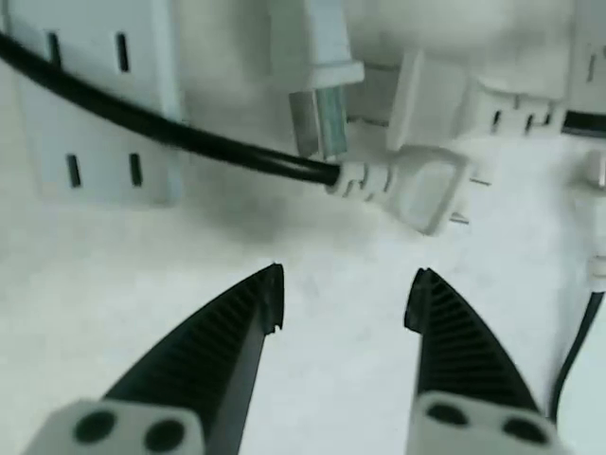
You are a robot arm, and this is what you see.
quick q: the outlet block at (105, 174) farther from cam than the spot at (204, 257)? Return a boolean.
False
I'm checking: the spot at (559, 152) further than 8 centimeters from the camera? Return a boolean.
True
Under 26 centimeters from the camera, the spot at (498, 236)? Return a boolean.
True
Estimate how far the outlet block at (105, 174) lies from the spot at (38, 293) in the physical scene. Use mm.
56 millimeters.
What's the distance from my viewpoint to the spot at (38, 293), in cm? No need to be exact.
12 centimeters.
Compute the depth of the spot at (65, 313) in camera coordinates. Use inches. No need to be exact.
5 inches.
